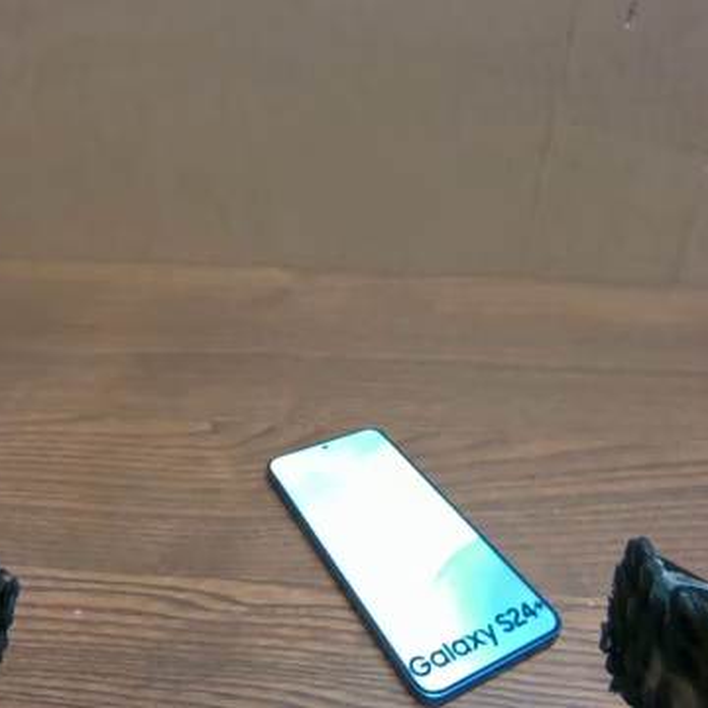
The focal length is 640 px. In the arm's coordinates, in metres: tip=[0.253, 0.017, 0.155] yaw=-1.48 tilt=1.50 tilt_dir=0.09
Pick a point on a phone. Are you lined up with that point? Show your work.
Phone: at (457, 616)
Going straight down, the gripper lands: below the image
Error right in the image ~ 0.069 m
Error up in the image ~ 0.118 m
Image right, in the arm's axes = (cos(yaw), sin(yaw)) = (cos(-1.48), sin(-1.48)) = (0.091, -0.996)
Image up, in the arm's axes = (-sin(yaw), cos(yaw)) = (0.996, 0.091)
Move = error right * image right + error up * image up = 0.069 * (0.091, -0.996) + 0.118 * (0.996, 0.091) = (0.124, -0.058) m
New position = tip + move = (0.253, 0.017) + (0.124, -0.058) = (0.377, -0.041) m
Length of the move = sqrt(0.124**2 + (-0.058)**2) = 0.137 m
Lined up (within 0.02 m)? 0.137 >= 0.02, so no
